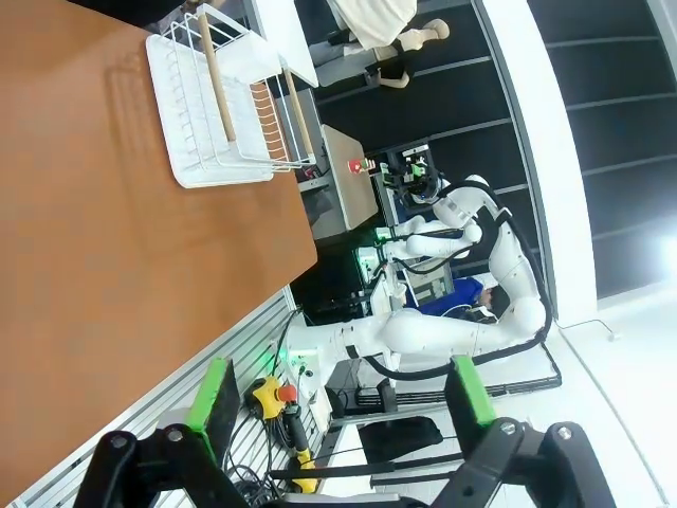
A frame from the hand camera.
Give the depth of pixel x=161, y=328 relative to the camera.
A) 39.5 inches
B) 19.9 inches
B)
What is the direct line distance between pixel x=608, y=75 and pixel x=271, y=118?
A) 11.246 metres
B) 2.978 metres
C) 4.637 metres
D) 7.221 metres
C)
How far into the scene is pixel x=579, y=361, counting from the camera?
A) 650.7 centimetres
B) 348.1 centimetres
B)
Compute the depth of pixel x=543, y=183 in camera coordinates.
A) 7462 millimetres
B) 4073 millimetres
B)
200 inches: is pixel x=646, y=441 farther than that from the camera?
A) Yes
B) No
B)
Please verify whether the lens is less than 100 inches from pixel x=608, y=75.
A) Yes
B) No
B)
